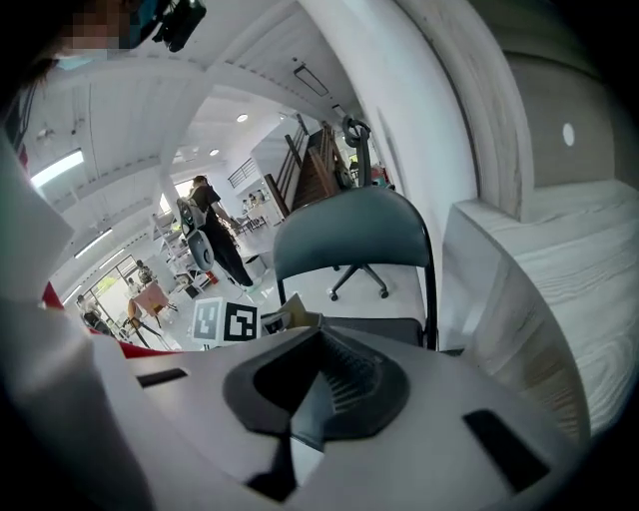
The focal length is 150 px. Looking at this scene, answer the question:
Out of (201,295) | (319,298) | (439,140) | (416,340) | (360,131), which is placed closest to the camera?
(439,140)

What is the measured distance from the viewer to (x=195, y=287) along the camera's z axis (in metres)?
2.718

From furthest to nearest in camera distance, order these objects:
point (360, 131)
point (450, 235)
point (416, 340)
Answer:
point (360, 131)
point (416, 340)
point (450, 235)

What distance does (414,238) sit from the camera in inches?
10.59

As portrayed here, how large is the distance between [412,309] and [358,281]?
490 millimetres

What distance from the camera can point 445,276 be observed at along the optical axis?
0.323 metres

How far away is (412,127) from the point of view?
25.8cm

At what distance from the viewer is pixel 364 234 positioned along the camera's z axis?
1.086ft

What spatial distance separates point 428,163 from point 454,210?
0.125 meters

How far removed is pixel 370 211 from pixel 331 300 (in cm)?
96.6

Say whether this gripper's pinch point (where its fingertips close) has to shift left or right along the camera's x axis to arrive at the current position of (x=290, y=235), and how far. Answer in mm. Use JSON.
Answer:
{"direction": "left", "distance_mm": 81}

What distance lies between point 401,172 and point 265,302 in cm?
162.4

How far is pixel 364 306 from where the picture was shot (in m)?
0.986

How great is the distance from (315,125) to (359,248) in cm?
750.6

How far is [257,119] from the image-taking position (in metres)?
5.026

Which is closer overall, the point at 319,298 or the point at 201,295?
the point at 319,298

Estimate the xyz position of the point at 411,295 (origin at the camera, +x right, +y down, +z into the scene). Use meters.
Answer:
(0.607, 0.281, 0.900)

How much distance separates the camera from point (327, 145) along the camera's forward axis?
12.100 ft

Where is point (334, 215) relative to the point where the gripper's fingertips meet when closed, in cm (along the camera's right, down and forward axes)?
(4.2, -14.7, 25.2)

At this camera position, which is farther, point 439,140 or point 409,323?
point 409,323

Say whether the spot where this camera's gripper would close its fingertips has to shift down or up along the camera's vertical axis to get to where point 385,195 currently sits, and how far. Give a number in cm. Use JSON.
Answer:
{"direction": "up", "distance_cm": 17.6}

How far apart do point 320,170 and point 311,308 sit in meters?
2.645

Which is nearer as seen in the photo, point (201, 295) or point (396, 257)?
point (396, 257)

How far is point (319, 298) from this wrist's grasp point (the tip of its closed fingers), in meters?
1.178

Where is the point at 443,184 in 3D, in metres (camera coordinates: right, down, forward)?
(0.244, -0.138, 0.235)

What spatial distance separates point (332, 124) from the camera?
4.283 meters

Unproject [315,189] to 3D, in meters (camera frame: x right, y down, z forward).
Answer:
(-0.149, -1.724, 3.843)
